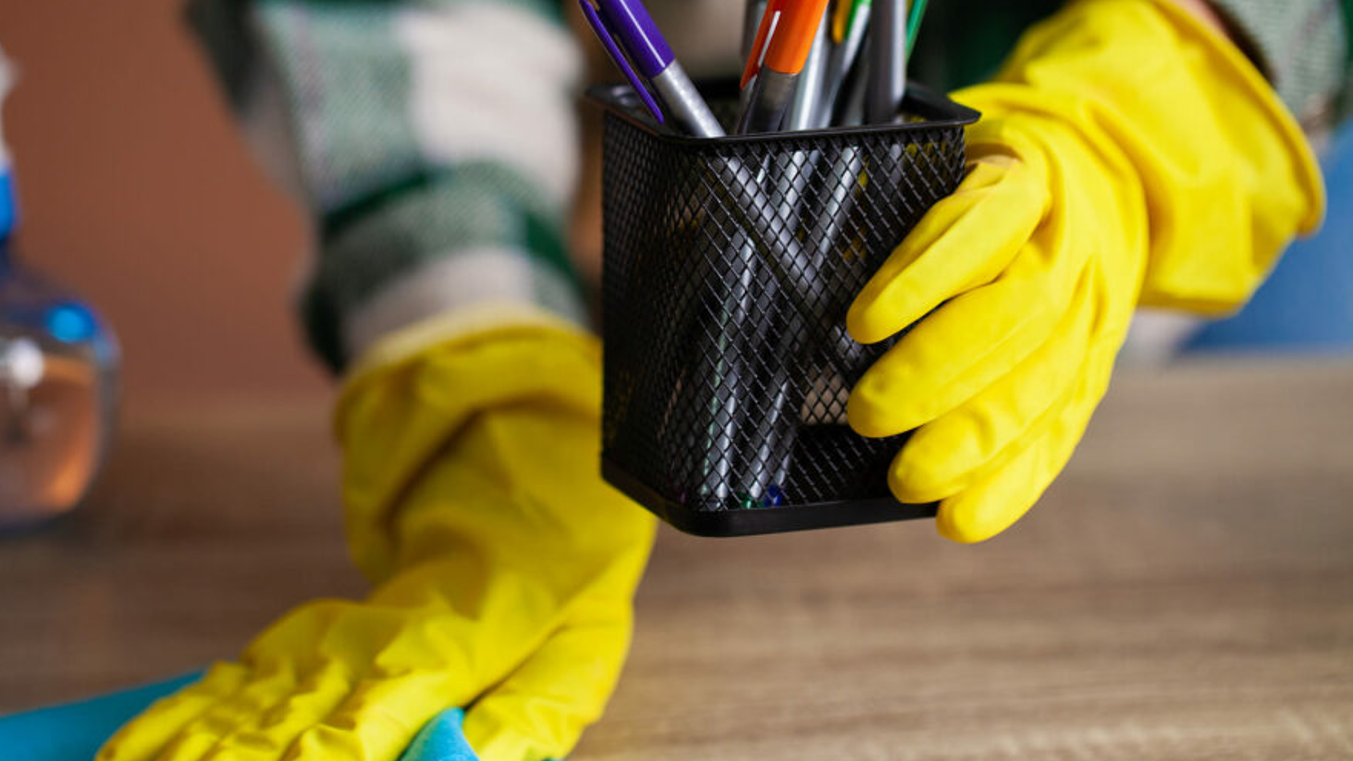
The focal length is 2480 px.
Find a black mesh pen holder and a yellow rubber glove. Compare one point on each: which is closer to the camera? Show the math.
Black mesh pen holder: pixel (753, 312), depth ~ 66.2 cm
Yellow rubber glove: pixel (432, 612), depth ~ 74.9 cm
Comparison: 66.2 < 74.9
Closer to the camera: black mesh pen holder
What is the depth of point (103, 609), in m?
0.857
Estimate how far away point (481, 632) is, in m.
0.741
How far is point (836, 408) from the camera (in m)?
0.679
